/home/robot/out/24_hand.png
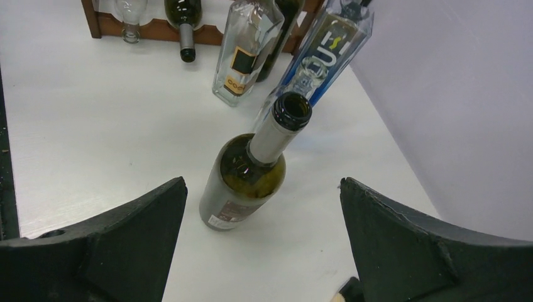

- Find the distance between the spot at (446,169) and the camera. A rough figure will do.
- roughly 0.57 meters
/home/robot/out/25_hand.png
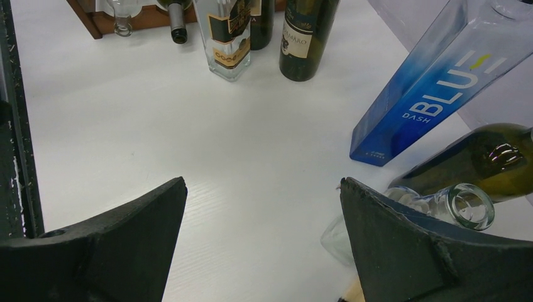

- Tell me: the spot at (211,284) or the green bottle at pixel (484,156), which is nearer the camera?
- the green bottle at pixel (484,156)
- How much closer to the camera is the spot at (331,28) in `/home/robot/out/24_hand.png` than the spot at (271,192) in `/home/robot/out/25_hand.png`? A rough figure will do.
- 0.12 meters
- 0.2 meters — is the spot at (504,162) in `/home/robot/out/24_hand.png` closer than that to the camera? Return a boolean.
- false
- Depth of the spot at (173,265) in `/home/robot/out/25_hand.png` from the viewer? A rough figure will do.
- roughly 0.38 meters
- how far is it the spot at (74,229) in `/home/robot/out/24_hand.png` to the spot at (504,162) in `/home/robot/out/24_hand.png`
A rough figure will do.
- roughly 0.63 meters
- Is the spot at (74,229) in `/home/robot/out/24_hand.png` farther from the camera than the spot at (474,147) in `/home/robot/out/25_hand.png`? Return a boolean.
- false
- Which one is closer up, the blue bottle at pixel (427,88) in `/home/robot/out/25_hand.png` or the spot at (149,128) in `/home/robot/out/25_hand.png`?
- the blue bottle at pixel (427,88) in `/home/robot/out/25_hand.png`
